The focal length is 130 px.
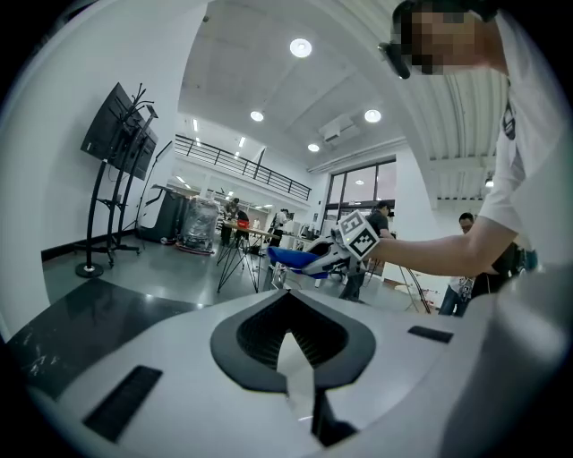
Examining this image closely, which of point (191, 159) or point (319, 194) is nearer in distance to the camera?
point (191, 159)

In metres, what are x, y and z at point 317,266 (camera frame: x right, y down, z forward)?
(0.071, 0.094, 0.305)

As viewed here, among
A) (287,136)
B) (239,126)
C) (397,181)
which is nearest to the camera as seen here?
(397,181)

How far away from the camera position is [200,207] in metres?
2.181

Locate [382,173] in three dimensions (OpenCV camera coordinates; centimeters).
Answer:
(398.0, -217.0, 474.1)

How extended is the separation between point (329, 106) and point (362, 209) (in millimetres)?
4337

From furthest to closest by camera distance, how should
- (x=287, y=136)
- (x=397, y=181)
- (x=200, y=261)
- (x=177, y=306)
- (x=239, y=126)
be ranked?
(x=287, y=136)
(x=239, y=126)
(x=397, y=181)
(x=200, y=261)
(x=177, y=306)

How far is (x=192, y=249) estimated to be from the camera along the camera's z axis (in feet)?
7.151

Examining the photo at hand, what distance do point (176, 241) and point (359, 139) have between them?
7.433 m

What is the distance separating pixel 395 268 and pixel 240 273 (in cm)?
440.2

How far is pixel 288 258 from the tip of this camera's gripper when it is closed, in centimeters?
20.5

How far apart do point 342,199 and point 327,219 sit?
131.6cm

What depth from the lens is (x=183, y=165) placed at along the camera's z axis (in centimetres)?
441.0

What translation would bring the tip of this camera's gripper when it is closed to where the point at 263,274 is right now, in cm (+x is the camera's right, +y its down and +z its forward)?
(-42.2, 80.3, 218.6)

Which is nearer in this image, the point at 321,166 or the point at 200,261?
the point at 200,261

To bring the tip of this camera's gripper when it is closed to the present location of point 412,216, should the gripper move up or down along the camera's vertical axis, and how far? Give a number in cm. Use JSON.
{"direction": "up", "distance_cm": 33.4}

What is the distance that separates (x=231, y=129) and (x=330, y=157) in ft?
16.425

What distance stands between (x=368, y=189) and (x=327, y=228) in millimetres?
2744

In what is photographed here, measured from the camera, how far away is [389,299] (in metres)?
2.252

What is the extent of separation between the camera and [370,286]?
2.970 m

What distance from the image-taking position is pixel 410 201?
3.410 metres

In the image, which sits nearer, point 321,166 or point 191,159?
point 191,159

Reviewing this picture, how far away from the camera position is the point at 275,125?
5513 millimetres

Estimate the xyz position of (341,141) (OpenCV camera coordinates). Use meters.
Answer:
(2.566, -3.979, 5.520)

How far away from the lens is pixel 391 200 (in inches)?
166.74

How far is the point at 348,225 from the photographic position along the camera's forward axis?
11.45 inches

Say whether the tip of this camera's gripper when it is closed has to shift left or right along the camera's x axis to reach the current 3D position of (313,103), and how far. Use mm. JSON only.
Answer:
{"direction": "right", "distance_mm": 984}
